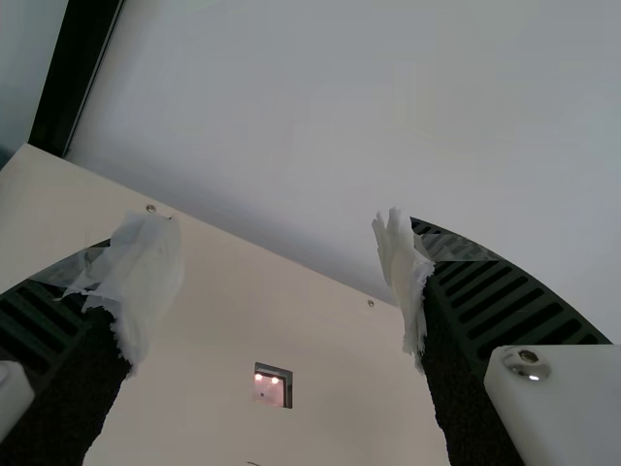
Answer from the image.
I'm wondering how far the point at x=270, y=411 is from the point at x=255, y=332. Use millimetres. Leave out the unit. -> 107
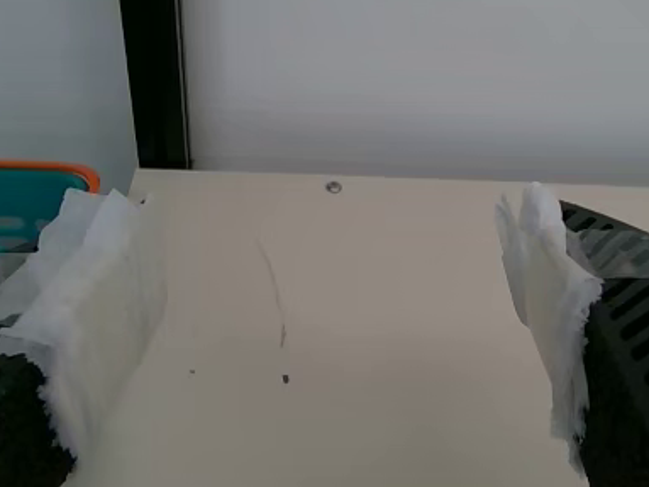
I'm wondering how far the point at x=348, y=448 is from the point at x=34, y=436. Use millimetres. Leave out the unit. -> 328
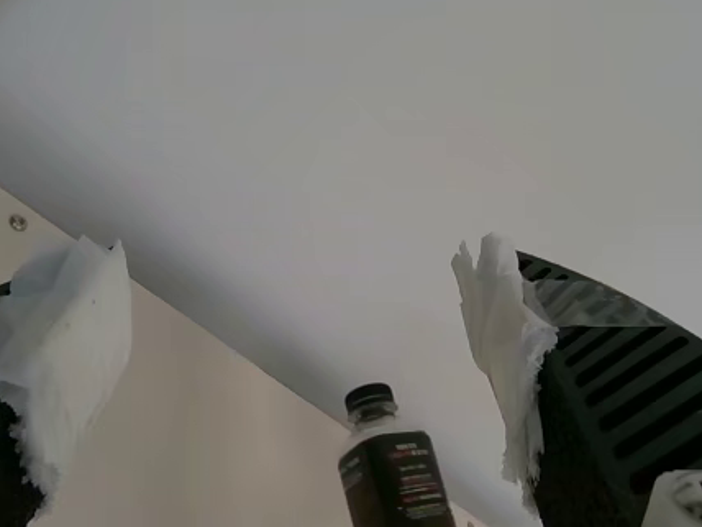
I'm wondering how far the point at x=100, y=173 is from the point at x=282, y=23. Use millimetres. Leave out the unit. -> 213
